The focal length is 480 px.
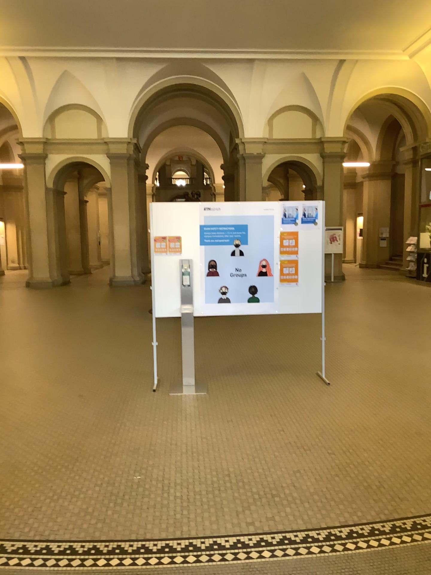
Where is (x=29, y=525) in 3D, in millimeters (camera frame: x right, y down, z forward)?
(-1014, 1336, 2600)

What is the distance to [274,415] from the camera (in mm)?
4109

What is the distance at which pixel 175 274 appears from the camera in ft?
16.3

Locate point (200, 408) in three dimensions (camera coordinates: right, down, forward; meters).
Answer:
(-0.13, 1.15, 4.30)

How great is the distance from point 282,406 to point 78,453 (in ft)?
5.95

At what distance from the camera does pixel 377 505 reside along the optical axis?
9.00ft

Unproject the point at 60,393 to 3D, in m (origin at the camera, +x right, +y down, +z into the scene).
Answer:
(-1.50, 1.09, 4.62)

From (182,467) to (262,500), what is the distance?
66cm

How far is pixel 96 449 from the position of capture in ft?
11.5

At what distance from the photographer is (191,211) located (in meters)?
4.95

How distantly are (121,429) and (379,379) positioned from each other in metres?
2.59

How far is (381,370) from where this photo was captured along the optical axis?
4980 millimetres

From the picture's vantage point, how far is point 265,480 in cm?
303

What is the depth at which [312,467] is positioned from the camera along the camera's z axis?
10.5ft

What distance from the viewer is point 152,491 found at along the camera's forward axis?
291cm

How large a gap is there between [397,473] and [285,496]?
0.80m
